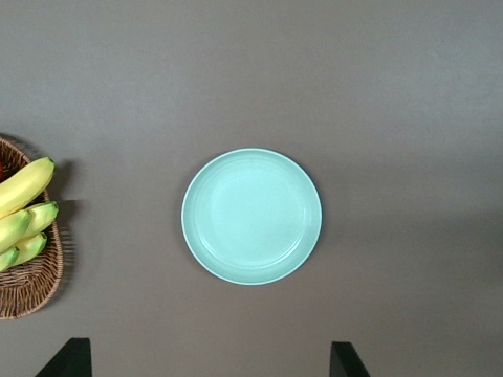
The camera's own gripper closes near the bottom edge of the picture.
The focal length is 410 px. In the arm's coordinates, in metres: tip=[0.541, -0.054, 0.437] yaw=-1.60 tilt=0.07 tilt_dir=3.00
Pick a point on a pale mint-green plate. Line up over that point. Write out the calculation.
Pale mint-green plate: pixel (250, 204)
Where the gripper would land: (232, 207)
Error right in the image ≈ 0.027 m
Error up in the image ≈ 0.004 m
Image right, in the arm's axes = (cos(yaw), sin(yaw)) = (cos(-1.60), sin(-1.60)) = (-0.029, -1.000)
Image up, in the arm's axes = (-sin(yaw), cos(yaw)) = (1.000, -0.029)
Move = error right × image right + error up × image up = 0.027 × (-0.029, -1.000) + 0.004 × (1.000, -0.029) = (0.003, -0.027) m
Target = tip + move = (0.541, -0.054) + (0.003, -0.027) = (0.544, -0.081) m
Length of the move = √(0.003² + (-0.027)²) = 0.027 m
Already lined up (within 0.02 m)? 0.027 ≥ 0.02, so no
